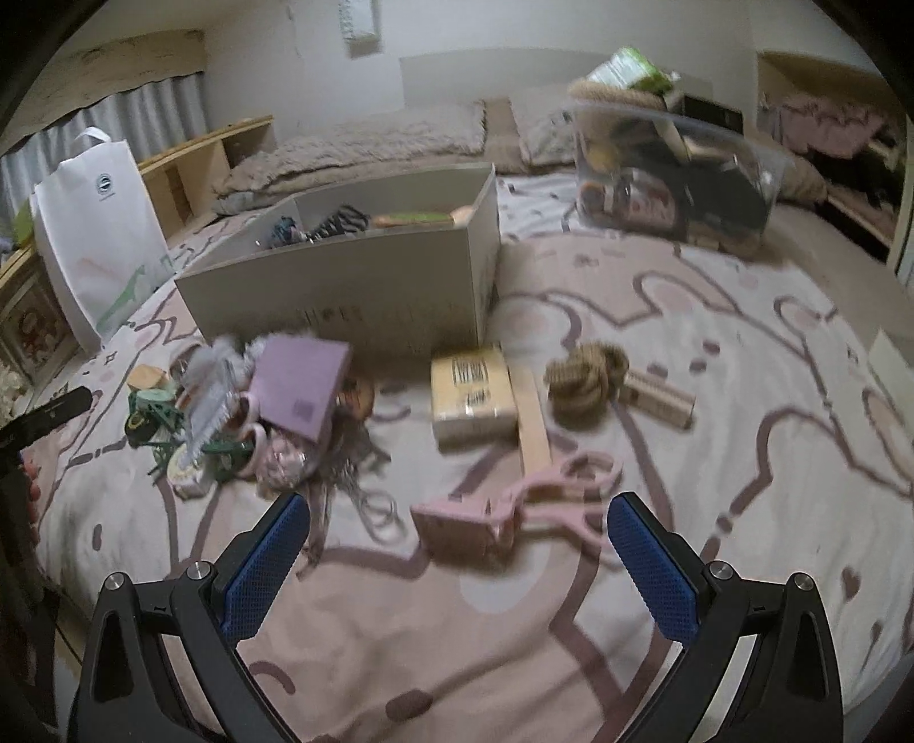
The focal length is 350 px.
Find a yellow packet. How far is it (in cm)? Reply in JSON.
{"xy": [472, 395], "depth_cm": 22.7}
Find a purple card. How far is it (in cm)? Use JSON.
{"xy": [300, 383], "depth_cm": 22.5}
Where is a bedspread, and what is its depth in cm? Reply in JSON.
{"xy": [714, 400], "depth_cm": 22.7}
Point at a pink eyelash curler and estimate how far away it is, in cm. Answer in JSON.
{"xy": [514, 503], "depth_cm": 17.3}
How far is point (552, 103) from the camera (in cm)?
72.5
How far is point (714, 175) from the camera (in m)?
0.341
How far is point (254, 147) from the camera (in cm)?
102.6
